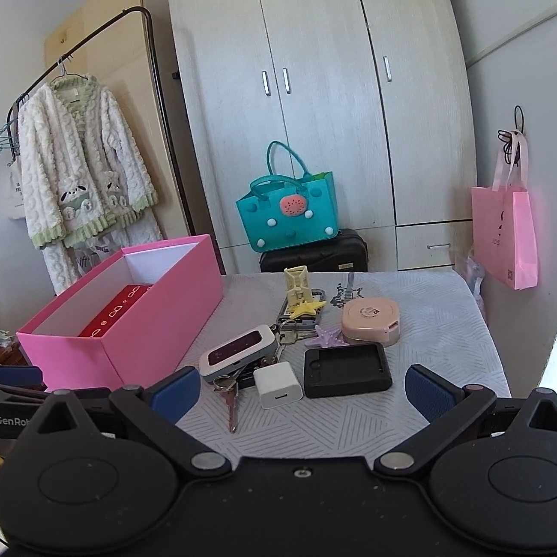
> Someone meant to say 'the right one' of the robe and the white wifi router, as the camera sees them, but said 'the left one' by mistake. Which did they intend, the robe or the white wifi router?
the white wifi router
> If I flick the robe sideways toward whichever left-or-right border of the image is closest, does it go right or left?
left
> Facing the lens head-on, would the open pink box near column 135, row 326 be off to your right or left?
right
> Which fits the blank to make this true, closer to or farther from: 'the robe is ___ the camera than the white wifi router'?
farther from
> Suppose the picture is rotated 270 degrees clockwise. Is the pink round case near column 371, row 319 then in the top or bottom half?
top
